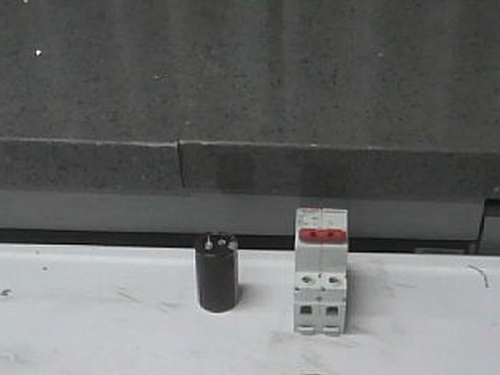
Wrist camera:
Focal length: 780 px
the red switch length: 8.5 cm
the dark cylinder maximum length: 5.8 cm
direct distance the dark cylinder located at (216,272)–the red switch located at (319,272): 7.3 cm
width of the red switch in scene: 3.5 cm
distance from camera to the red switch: 52.4 cm
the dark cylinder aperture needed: 2.9 cm
